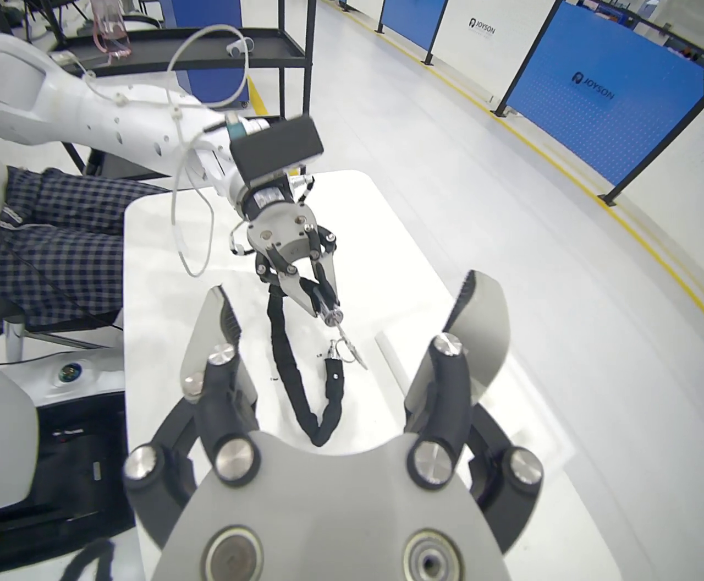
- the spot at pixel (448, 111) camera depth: 2624 millimeters.
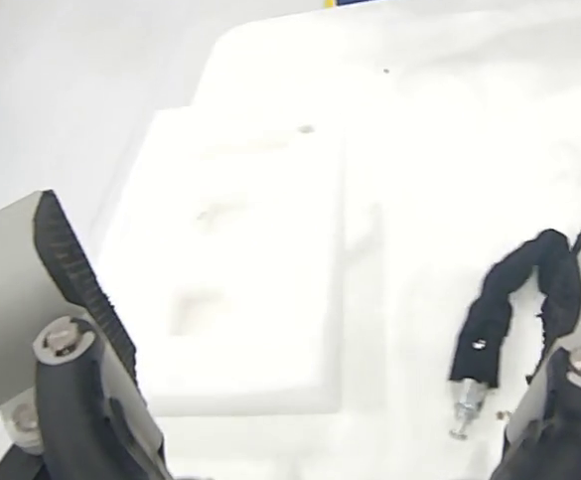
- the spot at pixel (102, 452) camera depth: 76 millimeters.
